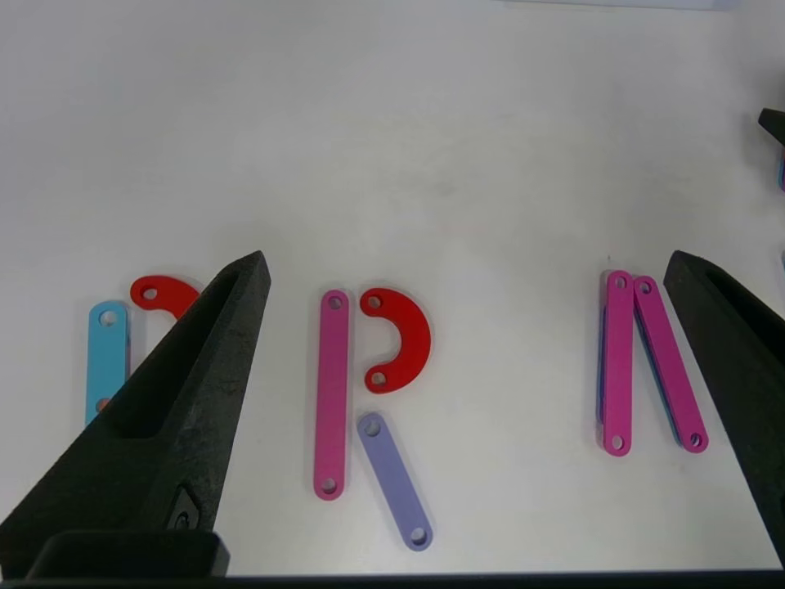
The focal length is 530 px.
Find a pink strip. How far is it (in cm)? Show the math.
Pixel: (335, 307)
Edge pixels: (328, 500), (336, 290)
Size in pixels = sqrt((336 - 328)^2 + (500 - 290)^2) = 210 px
Actual size ≈ 12.9 cm
Depth = focal length * actual size / size in pixels = 530 * 12.9 / 210 = 32.6 cm
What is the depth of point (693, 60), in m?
0.466
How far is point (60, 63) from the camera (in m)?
0.350
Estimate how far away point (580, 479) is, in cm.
35.4
